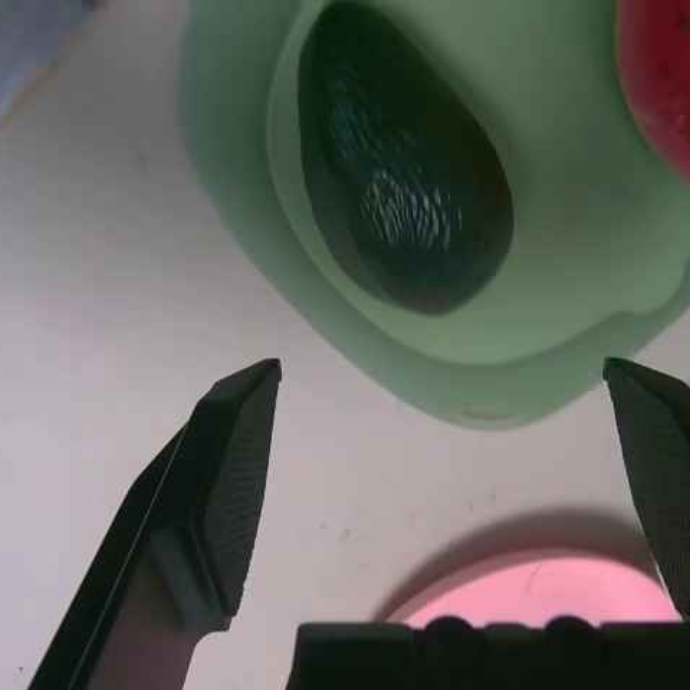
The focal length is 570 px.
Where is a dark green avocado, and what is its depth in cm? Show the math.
Position in the image: (406, 178)
Endpoints: (300, 63), (483, 283)
Apparent span = √((483 − 300)² + (283 − 63)²) = 286 px
Physical span ≈ 9.1 cm
Distance = focal length × physical span / apparent span = 570 × 9.1 / 286 = 18.1 cm
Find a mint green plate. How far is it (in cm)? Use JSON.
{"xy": [620, 245], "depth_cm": 22.3}
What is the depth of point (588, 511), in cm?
26.9
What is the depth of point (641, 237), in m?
0.224
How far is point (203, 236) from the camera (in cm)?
19.1
